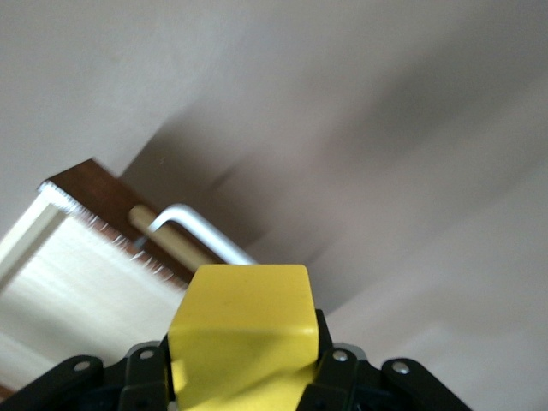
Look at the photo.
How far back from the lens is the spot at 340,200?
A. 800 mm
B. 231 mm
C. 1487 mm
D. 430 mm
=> D
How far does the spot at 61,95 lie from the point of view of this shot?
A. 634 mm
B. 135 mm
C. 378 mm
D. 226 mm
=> C
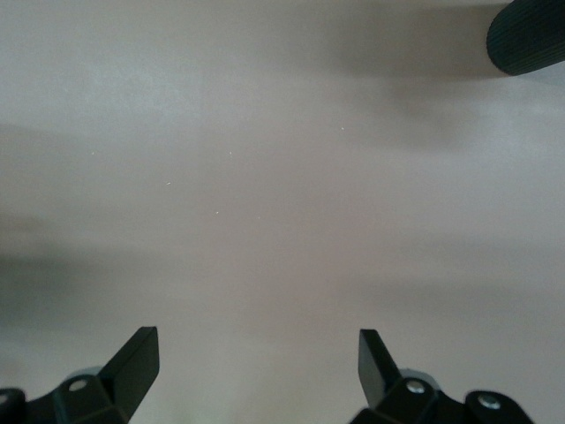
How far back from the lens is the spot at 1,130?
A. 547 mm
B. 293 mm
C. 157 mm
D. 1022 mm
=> A
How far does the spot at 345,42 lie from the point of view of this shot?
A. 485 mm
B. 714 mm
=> A
